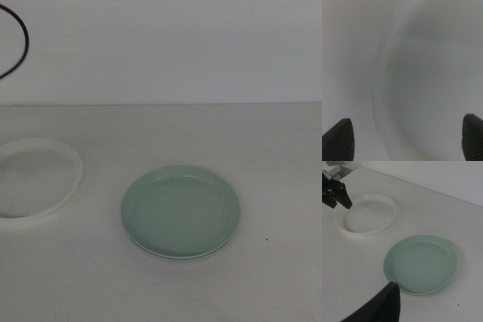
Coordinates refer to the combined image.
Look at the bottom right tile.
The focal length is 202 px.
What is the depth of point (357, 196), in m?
0.680
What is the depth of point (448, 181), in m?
0.667
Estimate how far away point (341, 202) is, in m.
0.584
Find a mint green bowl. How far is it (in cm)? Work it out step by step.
Pixel: (420, 264)
Opposite edges: (383, 265), (457, 265)
Apparent size = 457 − 383 = 74 px
True size ≈ 18.4 cm
Distance = focal length × true size / apparent size = 202 × 18.4 / 74 = 50.2 cm
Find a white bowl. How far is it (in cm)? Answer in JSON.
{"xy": [369, 214], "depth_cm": 65.4}
